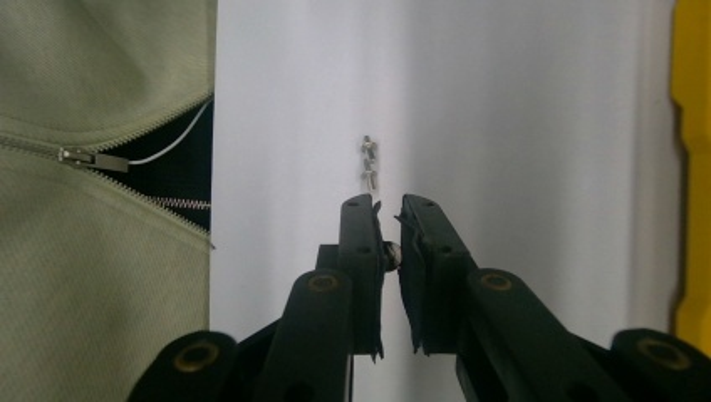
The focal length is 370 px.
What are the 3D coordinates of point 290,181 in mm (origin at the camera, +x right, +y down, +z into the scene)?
(-35, -11, 204)

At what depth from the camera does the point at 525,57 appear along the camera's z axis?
0.653 feet

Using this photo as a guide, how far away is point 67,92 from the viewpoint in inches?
7.72

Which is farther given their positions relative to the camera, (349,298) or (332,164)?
(332,164)

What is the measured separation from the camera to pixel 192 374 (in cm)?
5.2

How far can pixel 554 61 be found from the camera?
0.199 meters

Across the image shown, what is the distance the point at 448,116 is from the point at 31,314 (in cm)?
23.6

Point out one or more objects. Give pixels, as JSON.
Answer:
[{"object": "small screw", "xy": [389, 252]}]

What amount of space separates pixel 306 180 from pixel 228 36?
0.091m

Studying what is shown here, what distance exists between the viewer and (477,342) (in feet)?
0.233

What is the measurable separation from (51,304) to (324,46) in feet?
0.643

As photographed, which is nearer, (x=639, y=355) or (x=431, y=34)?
(x=639, y=355)

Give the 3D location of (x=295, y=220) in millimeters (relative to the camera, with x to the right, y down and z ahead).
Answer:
(-32, 10, 204)

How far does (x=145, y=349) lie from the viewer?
0.221 m

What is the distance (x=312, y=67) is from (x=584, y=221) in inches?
6.84

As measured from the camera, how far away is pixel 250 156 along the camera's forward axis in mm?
204

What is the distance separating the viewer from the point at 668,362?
2.17 inches

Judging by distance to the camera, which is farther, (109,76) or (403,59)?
(109,76)
